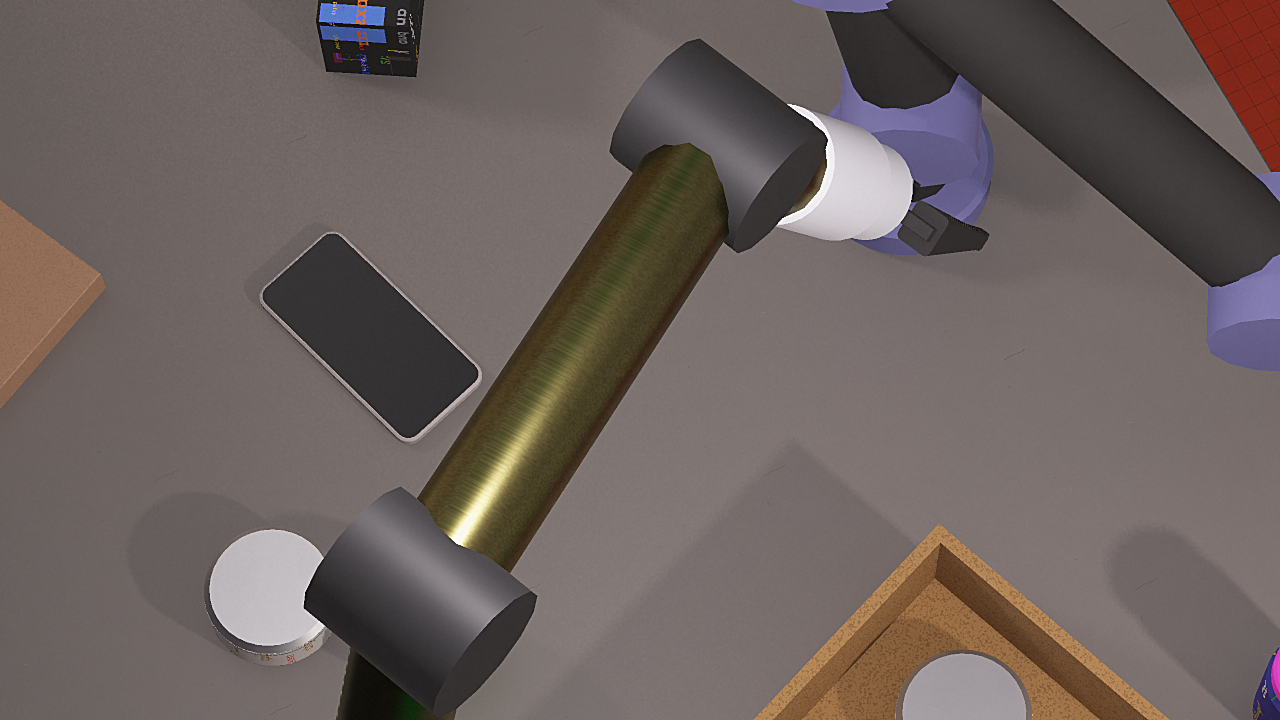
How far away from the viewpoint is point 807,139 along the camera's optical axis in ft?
7.27

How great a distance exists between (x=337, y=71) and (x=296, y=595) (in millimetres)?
380

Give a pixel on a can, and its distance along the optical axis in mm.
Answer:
(265,595), 2696 mm

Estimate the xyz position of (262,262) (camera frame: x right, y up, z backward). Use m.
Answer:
(-0.249, 0.064, -2.815)

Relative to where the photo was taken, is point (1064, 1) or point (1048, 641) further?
point (1064, 1)

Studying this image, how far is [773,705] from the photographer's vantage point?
2.62 meters

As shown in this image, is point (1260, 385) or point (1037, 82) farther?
point (1260, 385)

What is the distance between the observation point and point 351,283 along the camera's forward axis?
2.80 meters

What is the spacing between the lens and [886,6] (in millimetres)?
2481

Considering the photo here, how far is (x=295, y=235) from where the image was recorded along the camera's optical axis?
282.1cm

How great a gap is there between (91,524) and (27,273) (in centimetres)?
17.2

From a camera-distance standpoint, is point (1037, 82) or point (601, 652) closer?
point (1037, 82)

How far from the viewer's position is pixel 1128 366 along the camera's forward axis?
2.78m

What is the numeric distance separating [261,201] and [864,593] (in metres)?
0.48

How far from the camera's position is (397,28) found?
2.79 metres

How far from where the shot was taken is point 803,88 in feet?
9.36

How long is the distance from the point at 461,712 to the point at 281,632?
0.409 ft

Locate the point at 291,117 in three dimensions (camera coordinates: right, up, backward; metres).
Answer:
(-0.233, 0.162, -2.852)
